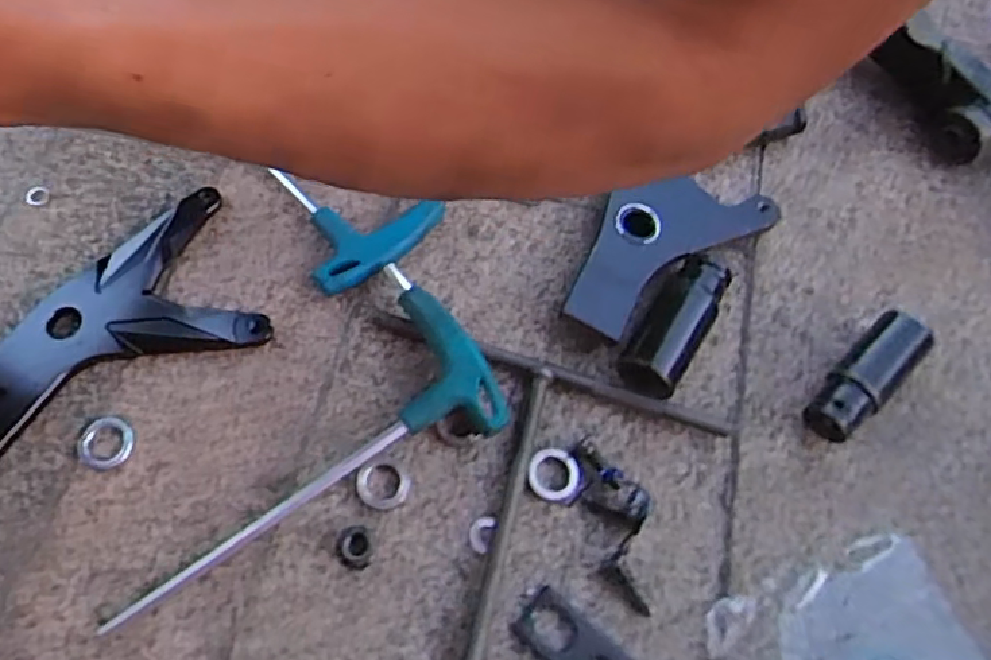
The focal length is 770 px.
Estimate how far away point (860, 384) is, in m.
0.376
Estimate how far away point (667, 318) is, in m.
0.381
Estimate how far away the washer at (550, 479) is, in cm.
36.1
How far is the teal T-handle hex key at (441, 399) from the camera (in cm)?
35.9
